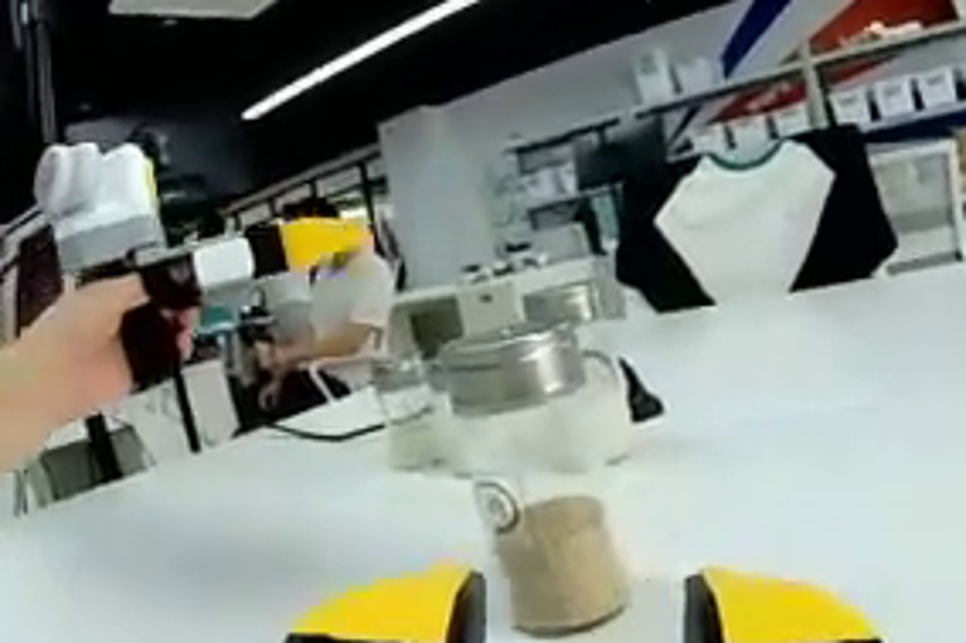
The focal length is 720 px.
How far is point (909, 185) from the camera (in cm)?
241.9
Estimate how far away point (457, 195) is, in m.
5.821
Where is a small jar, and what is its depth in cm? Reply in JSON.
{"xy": [518, 386], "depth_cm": 25.9}
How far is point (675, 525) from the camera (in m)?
0.350
